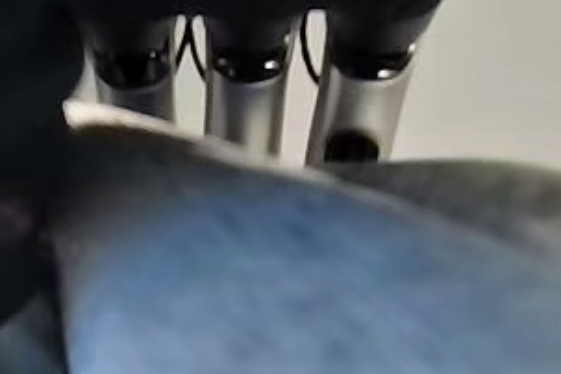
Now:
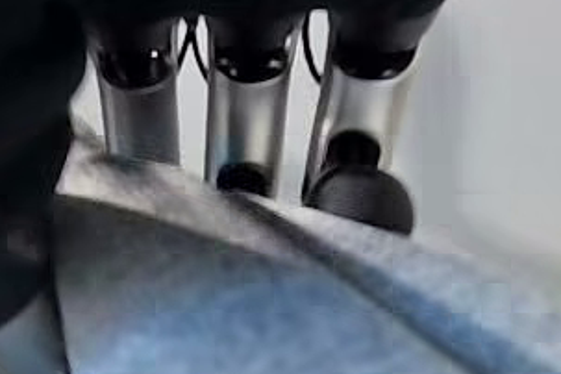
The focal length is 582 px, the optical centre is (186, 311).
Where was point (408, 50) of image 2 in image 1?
on the gripper
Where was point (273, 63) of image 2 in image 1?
on the gripper
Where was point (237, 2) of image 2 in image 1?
on the gripper
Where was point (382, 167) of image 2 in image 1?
on the gripper
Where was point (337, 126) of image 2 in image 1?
on the gripper
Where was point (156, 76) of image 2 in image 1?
on the gripper
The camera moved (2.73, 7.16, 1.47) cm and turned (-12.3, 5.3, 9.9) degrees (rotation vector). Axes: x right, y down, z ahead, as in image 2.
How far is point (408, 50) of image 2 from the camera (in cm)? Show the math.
Match in image 1: it moves with the camera, so can't triangulate
Estimated depth ≈ 10.9 cm
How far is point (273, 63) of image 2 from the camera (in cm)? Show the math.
Match in image 1: it moves with the camera, so can't triangulate
Estimated depth ≈ 12.4 cm
